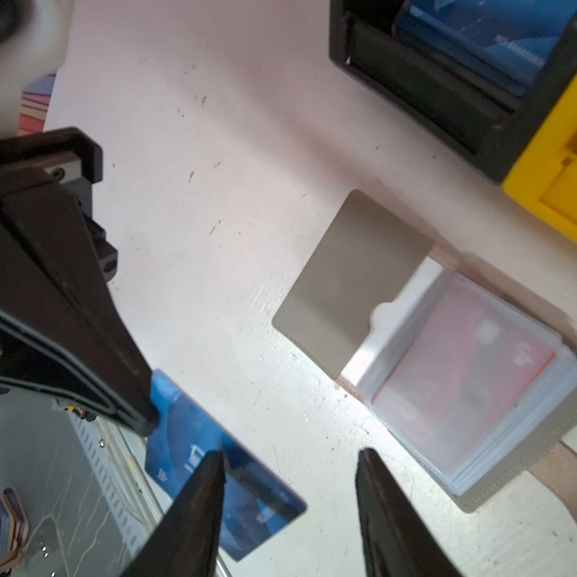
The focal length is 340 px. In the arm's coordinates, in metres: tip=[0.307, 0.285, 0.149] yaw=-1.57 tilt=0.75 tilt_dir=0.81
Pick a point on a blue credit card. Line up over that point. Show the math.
Blue credit card: at (260, 505)
Going straight down, the gripper lands at: (403, 371)
Offset right in the picture ≈ -0.009 m
Offset up in the picture ≈ -0.012 m
Picture right, in the arm's axes = (cos(yaw), sin(yaw)) = (cos(-1.57), sin(-1.57)) = (0.001, -1.000)
Picture up, in the arm's axes = (-sin(yaw), cos(yaw)) = (1.000, 0.001)
Move = offset right × picture right + offset up × picture up = -0.009 × (0.001, -1.000) + (-0.012) × (1.000, 0.001) = (-0.012, 0.009) m
New position = tip + move = (0.307, 0.285) + (-0.012, 0.009) = (0.295, 0.294) m
Distance to move = √((-0.012)² + 0.009²) = 0.015 m
Lined up already (within 0.02 m)? 0.015 < 0.02, so yes
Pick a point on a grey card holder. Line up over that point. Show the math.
Grey card holder: at (370, 251)
Going straight down, the gripper lands at: (403, 371)
Offset right in the picture ≈ -0.020 m
Offset up in the picture ≈ 0.067 m
Picture right, in the arm's axes = (cos(yaw), sin(yaw)) = (cos(-1.57), sin(-1.57)) = (0.001, -1.000)
Picture up, in the arm's axes = (-sin(yaw), cos(yaw)) = (1.000, 0.001)
Move = offset right × picture right + offset up × picture up = -0.020 × (0.001, -1.000) + 0.067 × (1.000, 0.001) = (0.067, 0.020) m
New position = tip + move = (0.307, 0.285) + (0.067, 0.020) = (0.374, 0.305) m
Distance to move = √(0.067² + 0.020²) = 0.070 m
Lined up already (within 0.02 m)? 0.070 ≥ 0.02, so no
